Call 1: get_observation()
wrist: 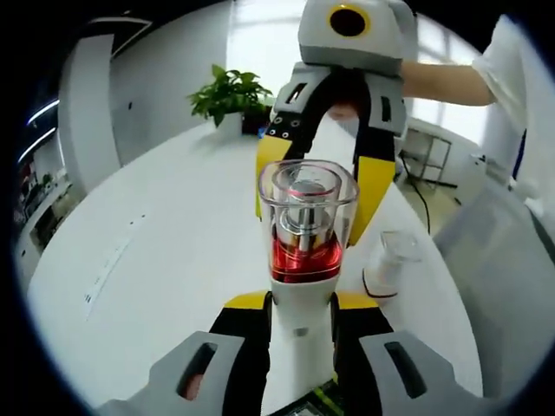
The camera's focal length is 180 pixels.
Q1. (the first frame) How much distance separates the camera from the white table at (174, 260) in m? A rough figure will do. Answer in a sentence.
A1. It's roughly 0.23 meters from the lens.

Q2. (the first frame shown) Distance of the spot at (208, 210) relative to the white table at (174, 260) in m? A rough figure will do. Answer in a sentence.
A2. I get 0.13 meters.

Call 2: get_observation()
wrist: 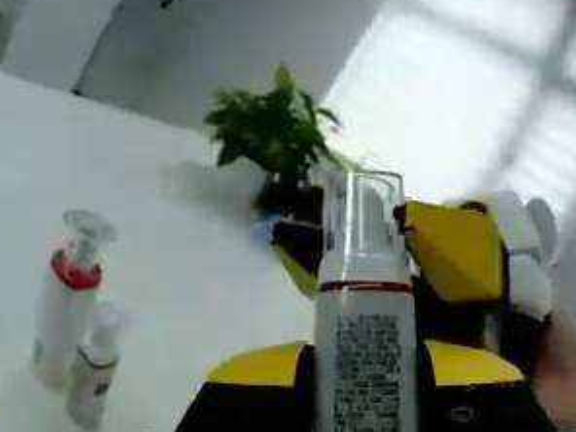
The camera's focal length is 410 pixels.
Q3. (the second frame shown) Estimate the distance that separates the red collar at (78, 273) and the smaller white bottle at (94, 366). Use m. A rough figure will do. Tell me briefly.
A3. Looks like 0.07 meters.

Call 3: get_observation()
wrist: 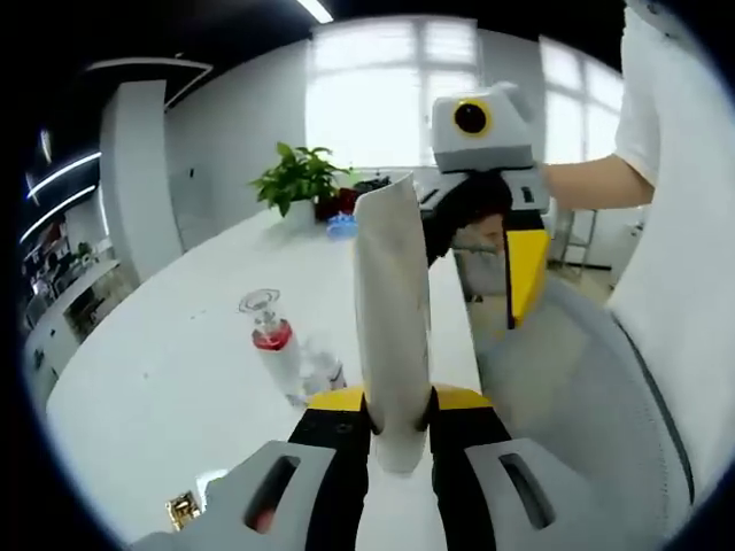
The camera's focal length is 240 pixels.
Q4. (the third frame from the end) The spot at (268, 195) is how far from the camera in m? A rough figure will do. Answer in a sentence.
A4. Its depth is about 0.08 meters.

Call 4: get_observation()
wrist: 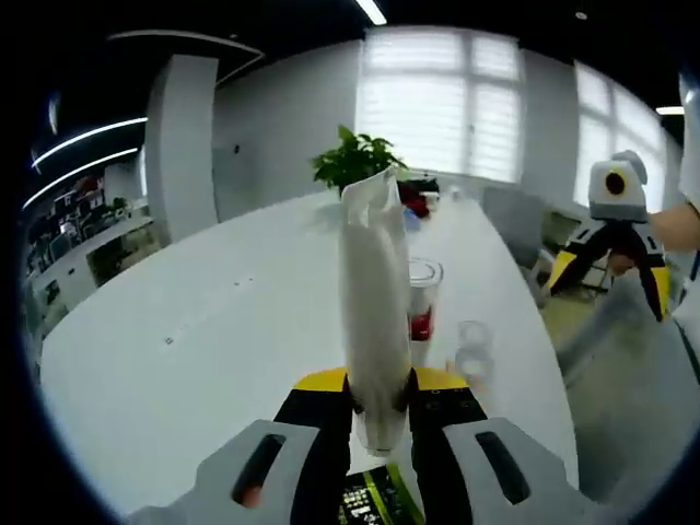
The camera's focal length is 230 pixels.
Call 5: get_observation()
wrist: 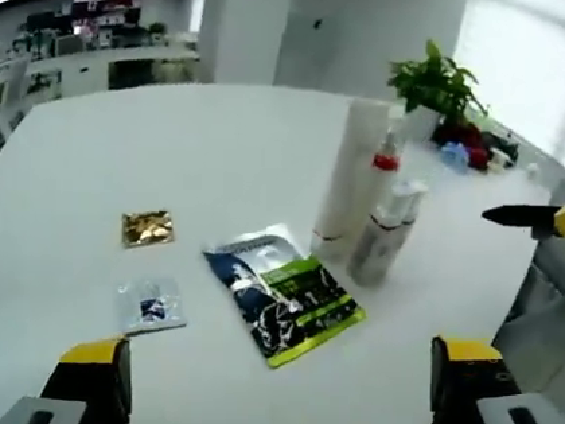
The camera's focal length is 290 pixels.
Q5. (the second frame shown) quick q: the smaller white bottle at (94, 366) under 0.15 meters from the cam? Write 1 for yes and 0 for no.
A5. 0

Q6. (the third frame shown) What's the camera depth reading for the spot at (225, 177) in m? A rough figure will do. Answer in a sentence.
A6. The depth is 2.09 meters.

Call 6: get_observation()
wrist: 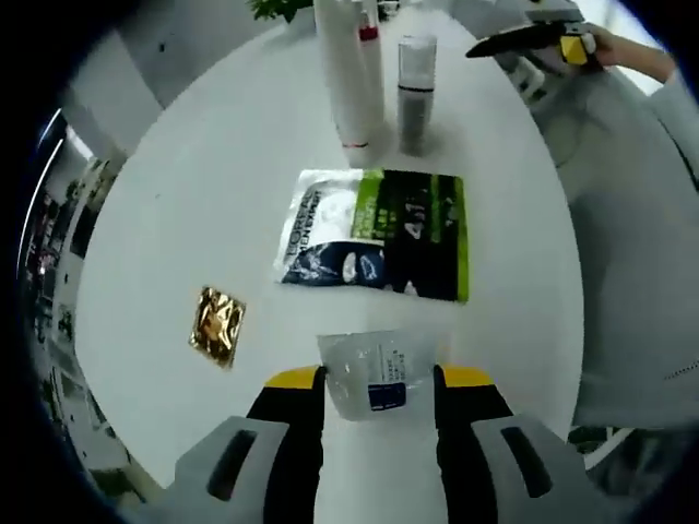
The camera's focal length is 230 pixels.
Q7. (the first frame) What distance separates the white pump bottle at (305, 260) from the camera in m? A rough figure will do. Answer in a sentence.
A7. The white pump bottle at (305, 260) sits about 0.08 meters away.

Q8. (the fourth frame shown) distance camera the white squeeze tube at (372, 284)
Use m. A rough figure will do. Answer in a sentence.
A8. I'd estimate 0.08 meters.

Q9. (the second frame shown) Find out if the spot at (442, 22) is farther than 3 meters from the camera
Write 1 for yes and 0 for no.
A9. 0

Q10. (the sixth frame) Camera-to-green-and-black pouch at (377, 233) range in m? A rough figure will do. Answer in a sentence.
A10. I'd say 0.19 meters.

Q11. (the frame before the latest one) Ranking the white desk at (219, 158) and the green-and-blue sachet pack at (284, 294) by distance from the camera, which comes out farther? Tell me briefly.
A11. the white desk

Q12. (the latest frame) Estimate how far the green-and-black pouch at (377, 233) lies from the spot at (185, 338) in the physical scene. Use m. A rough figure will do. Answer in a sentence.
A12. I'd say 0.22 meters.

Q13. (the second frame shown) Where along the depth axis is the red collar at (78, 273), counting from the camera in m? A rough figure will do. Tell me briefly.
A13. Estimated at 0.29 meters.

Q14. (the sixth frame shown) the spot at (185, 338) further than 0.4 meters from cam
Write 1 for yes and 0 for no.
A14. 0

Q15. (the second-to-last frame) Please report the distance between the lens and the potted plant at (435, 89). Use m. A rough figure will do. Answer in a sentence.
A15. I'd say 0.84 meters.

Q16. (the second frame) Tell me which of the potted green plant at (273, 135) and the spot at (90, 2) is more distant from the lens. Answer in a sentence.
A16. The spot at (90, 2) is more distant.

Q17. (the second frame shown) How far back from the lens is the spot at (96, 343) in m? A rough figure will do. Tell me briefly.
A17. 0.27 meters.

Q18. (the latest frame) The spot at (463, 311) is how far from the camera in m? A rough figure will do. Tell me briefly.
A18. Maybe 0.16 meters.

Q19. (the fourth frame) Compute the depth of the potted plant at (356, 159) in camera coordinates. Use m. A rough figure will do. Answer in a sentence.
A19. I'd estimate 0.87 meters.

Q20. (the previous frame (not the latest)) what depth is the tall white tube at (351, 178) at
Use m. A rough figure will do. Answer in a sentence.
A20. That's 0.28 meters.

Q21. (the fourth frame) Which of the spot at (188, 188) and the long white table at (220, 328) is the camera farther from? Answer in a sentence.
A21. The spot at (188, 188) is farther.

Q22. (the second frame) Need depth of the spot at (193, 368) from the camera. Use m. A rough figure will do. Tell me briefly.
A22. 0.46 meters from the camera.

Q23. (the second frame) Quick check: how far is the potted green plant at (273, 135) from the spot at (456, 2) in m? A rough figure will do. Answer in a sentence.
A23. It comes to 1.85 meters.

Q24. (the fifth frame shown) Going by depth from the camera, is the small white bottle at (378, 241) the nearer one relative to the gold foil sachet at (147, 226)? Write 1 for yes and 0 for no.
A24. 1

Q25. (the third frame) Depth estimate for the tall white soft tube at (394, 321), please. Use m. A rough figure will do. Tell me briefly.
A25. Looks like 0.08 meters.

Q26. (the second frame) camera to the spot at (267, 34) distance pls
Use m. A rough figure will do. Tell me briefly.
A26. Maybe 2.62 meters.

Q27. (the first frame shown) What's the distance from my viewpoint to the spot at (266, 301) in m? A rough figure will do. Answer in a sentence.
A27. It's 0.10 meters away.

